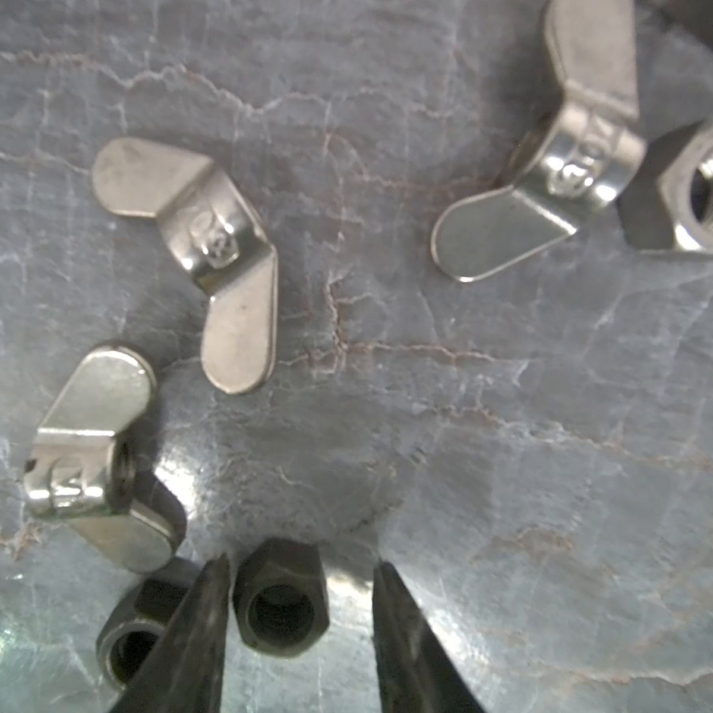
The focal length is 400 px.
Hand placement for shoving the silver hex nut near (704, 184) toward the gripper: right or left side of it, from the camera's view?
right
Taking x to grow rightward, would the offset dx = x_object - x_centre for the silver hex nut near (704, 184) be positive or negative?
positive
